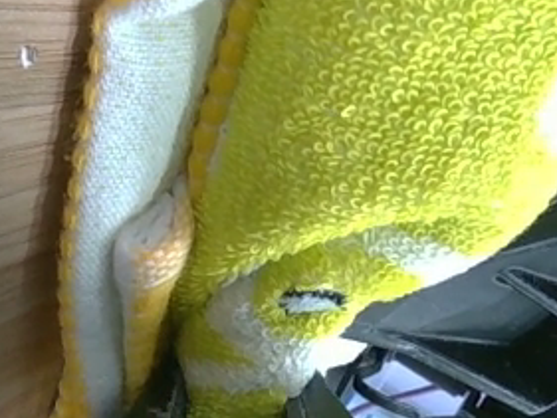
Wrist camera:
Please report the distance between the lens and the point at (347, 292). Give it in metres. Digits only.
0.111

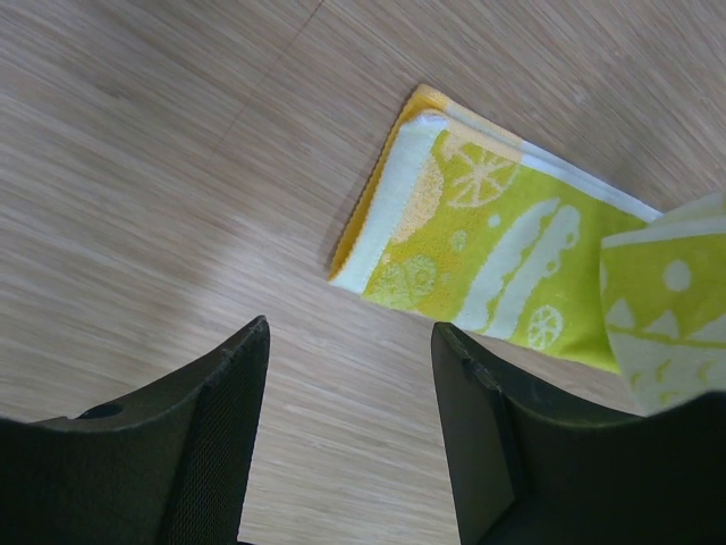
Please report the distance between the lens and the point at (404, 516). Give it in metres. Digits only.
0.358

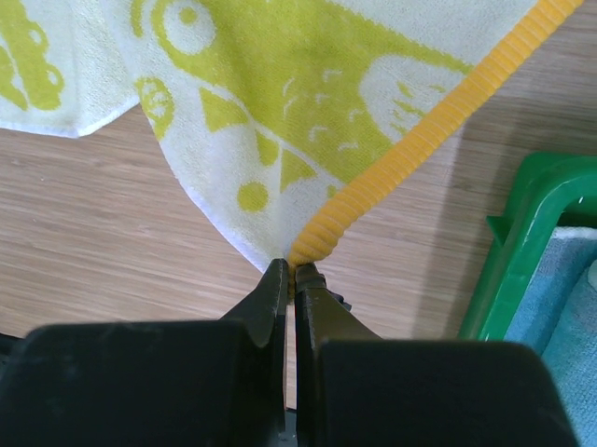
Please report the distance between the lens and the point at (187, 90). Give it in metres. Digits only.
0.202

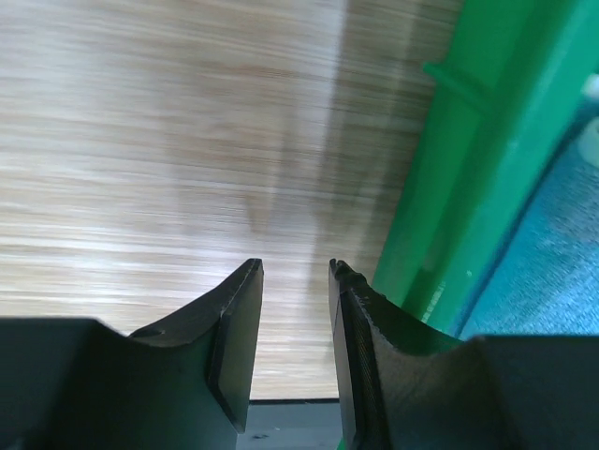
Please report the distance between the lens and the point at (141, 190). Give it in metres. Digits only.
0.137

